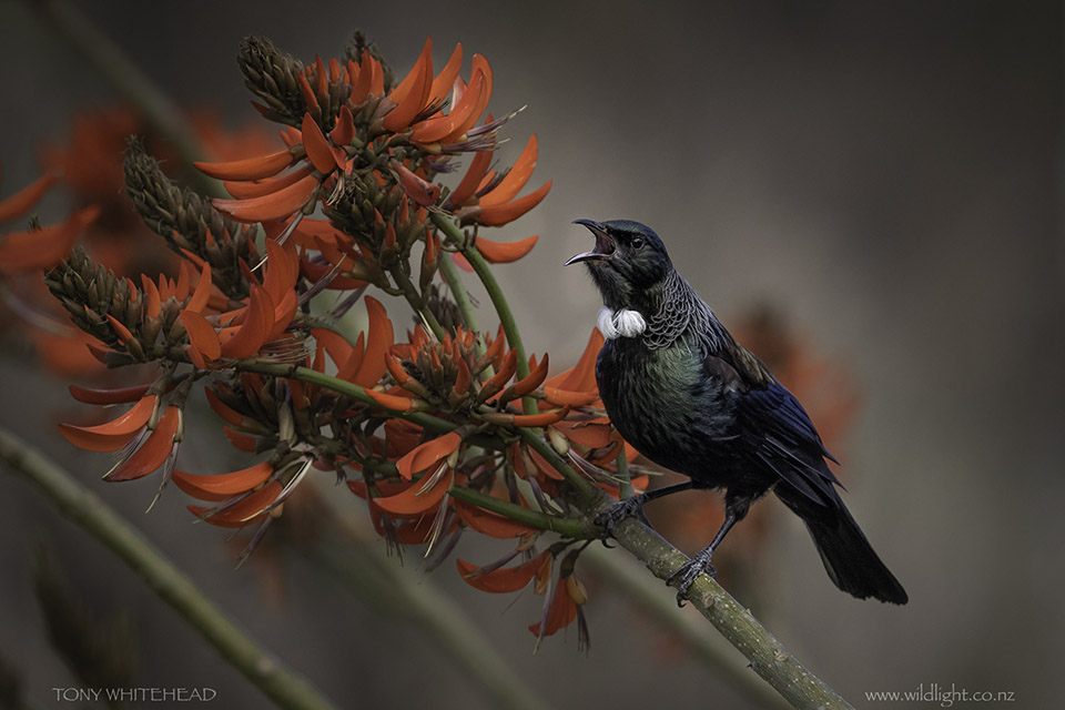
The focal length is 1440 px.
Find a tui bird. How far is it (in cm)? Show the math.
Location: (709, 409)
Edge pixels: (576, 223), (895, 602)
Span in pixels = sqrt((895 - 576)**2 + (602 - 223)**2) = 495 px
Physical span ~ 29.7 cm
Distance = focal length * physical span / span in pixels = 1440 * 29.7 / 495 = 86.4 cm
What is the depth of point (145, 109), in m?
1.150
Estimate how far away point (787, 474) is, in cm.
87.2
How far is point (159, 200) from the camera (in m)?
0.748
